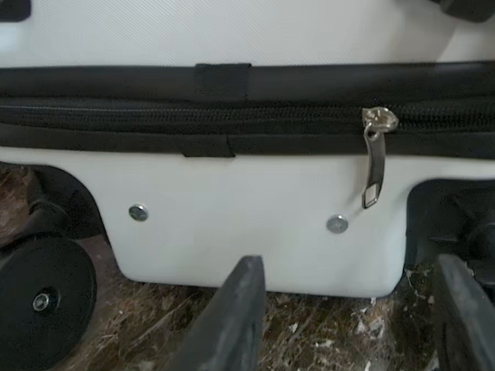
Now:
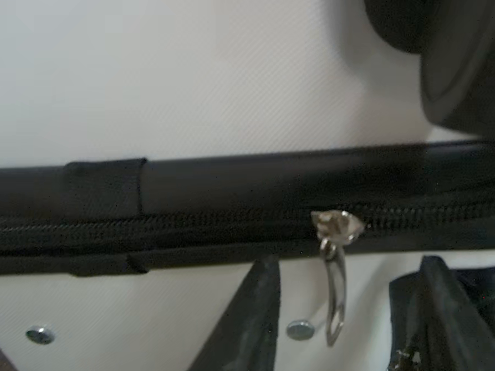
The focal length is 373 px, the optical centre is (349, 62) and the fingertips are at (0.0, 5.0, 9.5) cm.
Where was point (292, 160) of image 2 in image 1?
[349, 69]
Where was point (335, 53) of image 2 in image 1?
out of view
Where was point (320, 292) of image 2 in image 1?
[357, 184]
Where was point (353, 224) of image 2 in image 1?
[391, 118]
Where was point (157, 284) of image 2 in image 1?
[238, 171]
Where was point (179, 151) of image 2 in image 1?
[272, 60]
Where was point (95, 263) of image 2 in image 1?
[202, 143]
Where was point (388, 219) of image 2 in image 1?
[415, 117]
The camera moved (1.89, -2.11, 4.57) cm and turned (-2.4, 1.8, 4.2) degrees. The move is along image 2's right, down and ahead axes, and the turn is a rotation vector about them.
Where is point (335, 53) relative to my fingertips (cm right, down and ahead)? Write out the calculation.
Match in image 1: out of view, so can't triangulate
Estimated depth ≈ 9.0 cm
Right of the camera = (x - centre x) · depth / focal length = (335 - 349) · 9.0 / 373 = -0.3 cm
Down from the camera = (y - centre y) · depth / focal length = (53 - 62) · 9.0 / 373 = -0.2 cm
From the fingertips = (right, down, depth) - fingertips = (-0.3, -0.2, 9.0) - (0.0, 5.0, 9.5) = (-0.3, -5.2, -0.5) cm
Between the fingers? no
